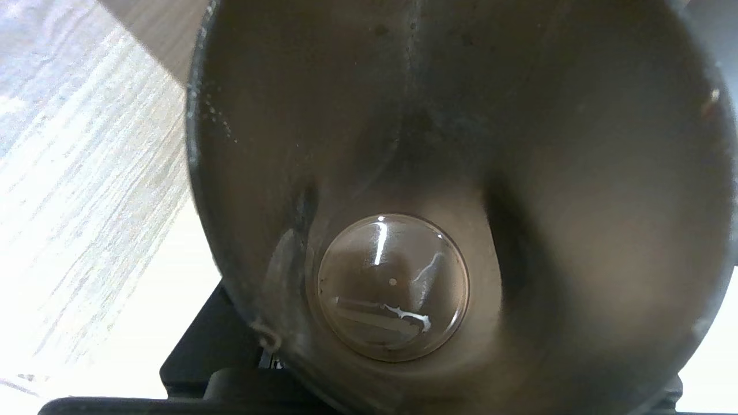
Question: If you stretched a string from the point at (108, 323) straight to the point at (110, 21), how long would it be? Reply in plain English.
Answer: distance from the point at (108, 323) to the point at (110, 21) is roughly 0.126 m

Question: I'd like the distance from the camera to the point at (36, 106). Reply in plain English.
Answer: The camera is separated from the point at (36, 106) by 0.119 m.

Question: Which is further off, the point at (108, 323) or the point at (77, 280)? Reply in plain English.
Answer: Checking the point at (108, 323) against the point at (77, 280), the farther from the camera turns out to be the point at (108, 323).

